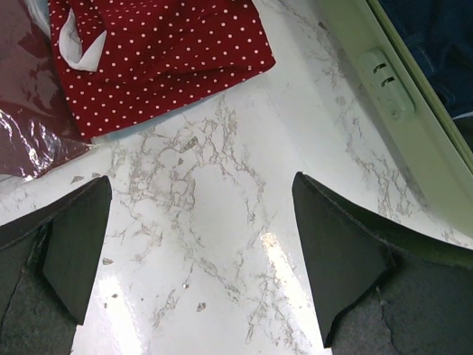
the red polka-dot cloth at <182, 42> horizontal side vs hand: left
the maroon garment at <10, 120> horizontal side vs hand: left
the maroon garment at <10, 120> range from camera (m): 0.36
